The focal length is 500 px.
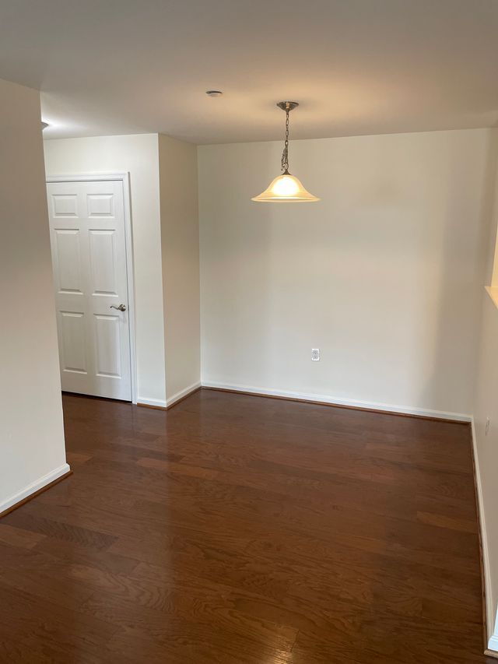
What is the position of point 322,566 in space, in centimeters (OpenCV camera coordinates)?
(36, 114, 245)

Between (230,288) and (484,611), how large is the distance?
3331 mm

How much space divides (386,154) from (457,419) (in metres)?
2.28

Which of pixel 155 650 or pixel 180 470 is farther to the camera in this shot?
pixel 180 470

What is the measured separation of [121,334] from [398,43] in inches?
130

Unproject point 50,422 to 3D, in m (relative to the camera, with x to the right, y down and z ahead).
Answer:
(-1.24, 0.57, 3.15)

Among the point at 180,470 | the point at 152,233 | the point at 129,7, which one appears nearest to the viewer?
the point at 129,7

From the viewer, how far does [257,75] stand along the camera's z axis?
8.00ft

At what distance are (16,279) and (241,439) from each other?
2001 mm

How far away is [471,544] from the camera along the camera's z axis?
103 inches

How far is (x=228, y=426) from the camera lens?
4152mm

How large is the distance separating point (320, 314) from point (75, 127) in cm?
250

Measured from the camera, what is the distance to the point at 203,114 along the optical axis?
328 cm

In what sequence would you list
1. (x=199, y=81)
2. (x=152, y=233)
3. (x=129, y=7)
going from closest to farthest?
1. (x=129, y=7)
2. (x=199, y=81)
3. (x=152, y=233)

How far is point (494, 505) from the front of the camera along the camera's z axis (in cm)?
225

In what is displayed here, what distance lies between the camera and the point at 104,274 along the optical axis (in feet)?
14.7

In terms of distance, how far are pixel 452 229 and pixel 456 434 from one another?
164cm

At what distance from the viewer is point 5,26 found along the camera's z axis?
189 cm

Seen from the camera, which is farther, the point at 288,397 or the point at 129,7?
the point at 288,397

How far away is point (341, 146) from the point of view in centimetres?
421

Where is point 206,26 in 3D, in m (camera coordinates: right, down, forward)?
(-0.16, -1.13, 1.86)

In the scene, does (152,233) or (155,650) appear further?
(152,233)

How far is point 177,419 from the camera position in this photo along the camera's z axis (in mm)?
4297
